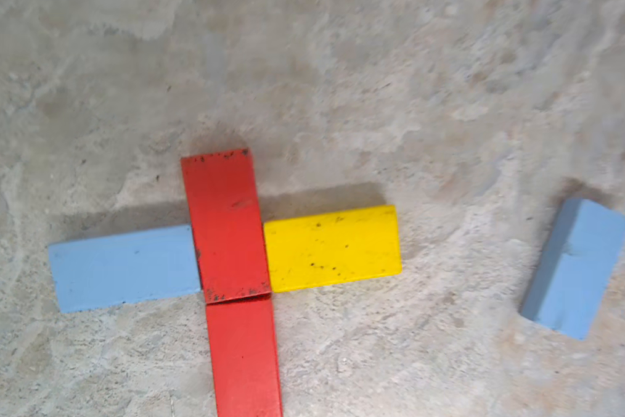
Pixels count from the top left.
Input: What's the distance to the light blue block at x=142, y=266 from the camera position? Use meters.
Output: That's 0.175 m.
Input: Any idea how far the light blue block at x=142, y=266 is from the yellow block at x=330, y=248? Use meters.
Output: My estimate is 0.080 m.
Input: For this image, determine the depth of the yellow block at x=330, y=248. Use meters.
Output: Somewhere near 0.182 m.
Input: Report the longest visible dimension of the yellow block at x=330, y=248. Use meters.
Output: Estimated 0.058 m.
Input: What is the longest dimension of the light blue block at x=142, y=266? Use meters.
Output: Roughly 0.059 m at its longest.
